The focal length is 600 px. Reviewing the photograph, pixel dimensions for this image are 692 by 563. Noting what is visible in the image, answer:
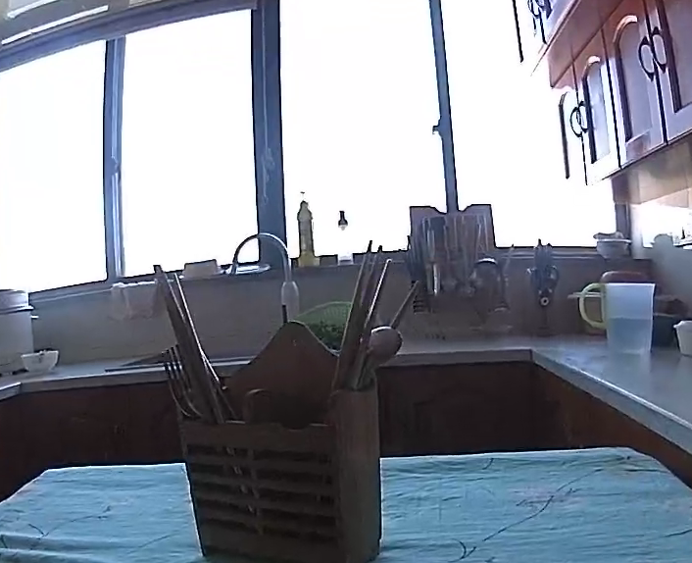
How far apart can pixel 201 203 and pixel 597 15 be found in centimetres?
155.3

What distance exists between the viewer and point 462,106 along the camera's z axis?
7.242 feet

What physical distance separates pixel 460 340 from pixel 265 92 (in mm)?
1252

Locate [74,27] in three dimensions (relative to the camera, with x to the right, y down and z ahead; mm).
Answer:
(-1183, -1195, 2344)

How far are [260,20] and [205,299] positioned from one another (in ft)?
3.789

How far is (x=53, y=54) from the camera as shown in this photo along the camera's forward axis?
2343mm

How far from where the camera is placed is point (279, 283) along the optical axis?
2042 millimetres

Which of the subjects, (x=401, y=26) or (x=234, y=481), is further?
(x=401, y=26)

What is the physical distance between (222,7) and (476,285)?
154.1 cm

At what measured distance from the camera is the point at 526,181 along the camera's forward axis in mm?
2159

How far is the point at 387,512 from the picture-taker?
523 mm

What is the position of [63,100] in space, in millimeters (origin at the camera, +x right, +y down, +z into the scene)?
(-1213, -850, 2364)

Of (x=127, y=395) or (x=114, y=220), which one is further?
(x=114, y=220)

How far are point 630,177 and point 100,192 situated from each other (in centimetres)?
194.2

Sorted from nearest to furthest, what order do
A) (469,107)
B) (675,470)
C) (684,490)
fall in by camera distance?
(684,490)
(675,470)
(469,107)

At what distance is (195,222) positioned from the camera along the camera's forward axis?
7.555ft

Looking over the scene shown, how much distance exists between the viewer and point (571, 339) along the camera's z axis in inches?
62.43

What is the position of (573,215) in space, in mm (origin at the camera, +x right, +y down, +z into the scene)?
(830, -273, 2127)

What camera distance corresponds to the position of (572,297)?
1.818m

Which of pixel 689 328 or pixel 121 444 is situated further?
pixel 121 444

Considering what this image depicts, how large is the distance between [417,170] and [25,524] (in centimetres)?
189.8

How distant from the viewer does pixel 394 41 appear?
224.4 centimetres

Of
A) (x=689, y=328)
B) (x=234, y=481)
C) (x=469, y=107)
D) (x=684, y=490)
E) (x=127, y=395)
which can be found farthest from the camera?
(x=469, y=107)
